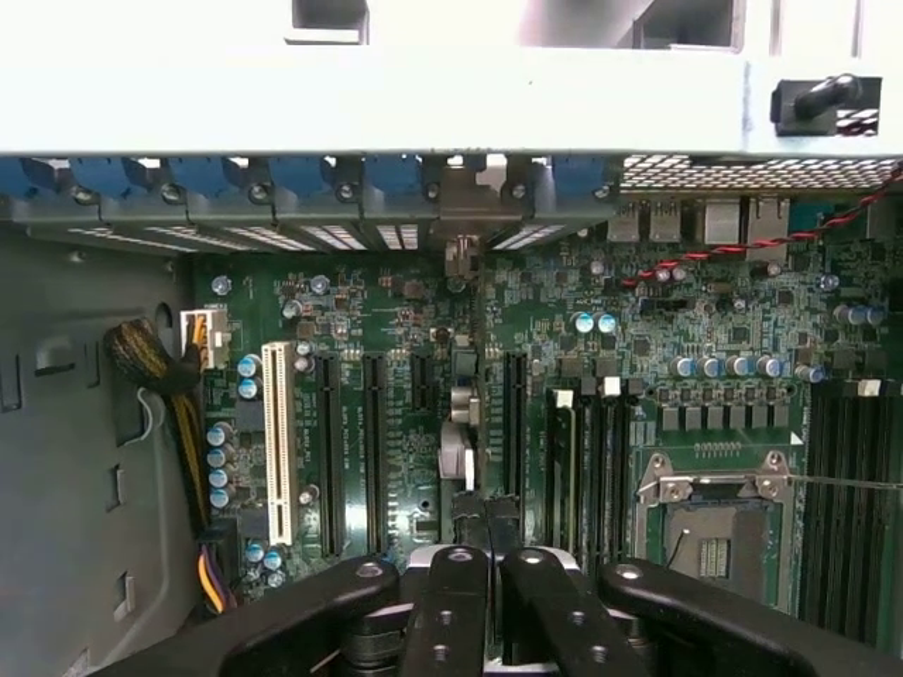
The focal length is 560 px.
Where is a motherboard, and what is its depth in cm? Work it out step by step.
Location: (669, 419)
Edge pixels: (205, 411), (892, 442)
Size in the image = √((892 - 205)² + (442 - 411)²) = 688 px
Actual size ≈ 31.4 cm
Depth = focal length × actual size / size in the image = 560 × 31.4 / 688 = 25.6 cm
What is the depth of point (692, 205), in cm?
22.6
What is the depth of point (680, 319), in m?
0.25
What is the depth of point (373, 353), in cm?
23.8
